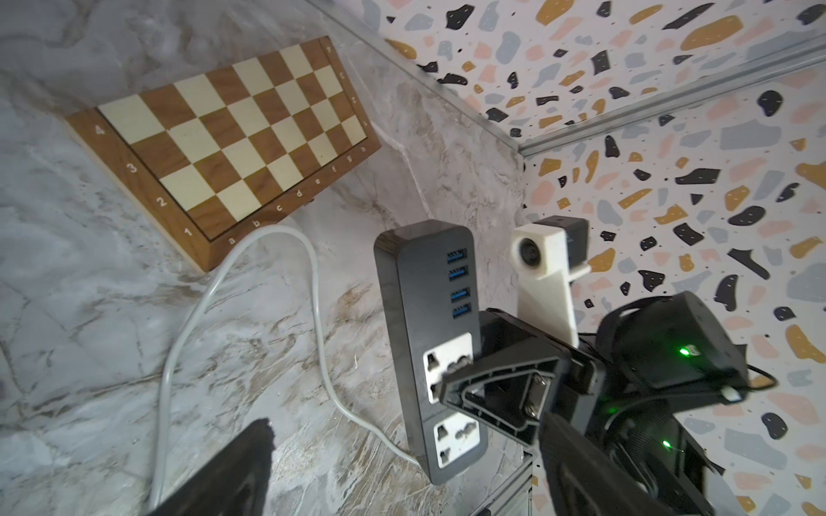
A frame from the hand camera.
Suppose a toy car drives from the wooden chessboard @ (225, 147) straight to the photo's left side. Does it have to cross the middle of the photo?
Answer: No.
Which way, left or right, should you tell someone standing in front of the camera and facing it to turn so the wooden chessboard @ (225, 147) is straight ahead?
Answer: Right.
